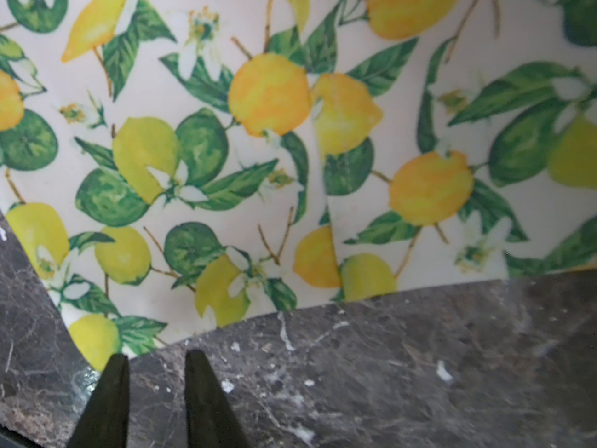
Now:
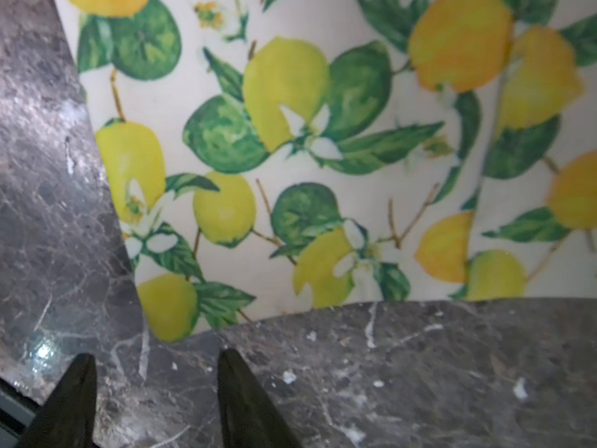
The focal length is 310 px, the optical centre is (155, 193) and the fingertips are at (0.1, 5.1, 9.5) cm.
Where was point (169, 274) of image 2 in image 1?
[90, 315]
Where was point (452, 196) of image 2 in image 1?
[308, 215]
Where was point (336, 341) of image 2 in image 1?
[258, 348]
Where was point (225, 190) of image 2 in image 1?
[120, 240]
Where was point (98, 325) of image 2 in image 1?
[55, 360]
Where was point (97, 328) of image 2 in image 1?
[55, 363]
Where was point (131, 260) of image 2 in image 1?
[57, 307]
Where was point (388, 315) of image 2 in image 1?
[296, 319]
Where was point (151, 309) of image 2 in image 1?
[81, 346]
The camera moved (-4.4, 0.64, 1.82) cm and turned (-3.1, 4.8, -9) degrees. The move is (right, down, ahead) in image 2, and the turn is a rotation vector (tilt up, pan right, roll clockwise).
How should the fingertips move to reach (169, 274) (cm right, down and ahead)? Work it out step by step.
In image 1: (90, 315)
Lens distortion: small
Without the rotation = (90, 315) rotated by (3.1, -4.8, 9) degrees = (47, 285)
Shift in x = 47 - 169 = -122 px
Pixels from centre = 47 - 155 = -108 px
Depth = (focal length * move right - pixels from centre * move ahead) / shift = (310 * (-4.4) - (-108) * 1.82) / (-122) = (-1364 - (-196.56)) / (-122) = -1167.44 / (-122) = 9.6 cm
Right of the camera: about 0.4 cm
Down from the camera: about 2.3 cm
From the fingertips = (right, down, depth) - fingertips = (0.4, 2.3, 9.6) - (0.1, 5.1, 9.5) = (0.3, -2.8, 0.1) cm
If I closed now, would that point be between the fingertips? no
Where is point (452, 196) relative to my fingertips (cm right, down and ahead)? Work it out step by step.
In image 1: (308, 215)
Lens distortion: small
Without the rotation = (308, 215) rotated by (3.1, -4.8, 9) degrees = (273, 218)
Shift in x = 273 - 452 = -179 px
Pixels from centre = 273 - 155 = 118 px
Depth = (focal length * move right - pixels from centre * move ahead) / shift = (310 * (-4.4) - 118 * 1.82) / (-179) = (-1364 - 214.76) / (-179) = -1578.76 / (-179) = 8.8 cm
Right of the camera = (x - centre x) * depth / focal length = (452 - 155) * 8.8 / 310 = 8.4 cm
Down from the camera = (y - centre y) * depth / focal length = (196 - 193) * 8.8 / 310 = 0.1 cm
From the fingertips = (right, down, depth) - fingertips = (8.4, 0.1, 8.8) - (0.1, 5.1, 9.5) = (8.3, -5.0, -0.7) cm
If I closed now, would that point be between the fingertips? no
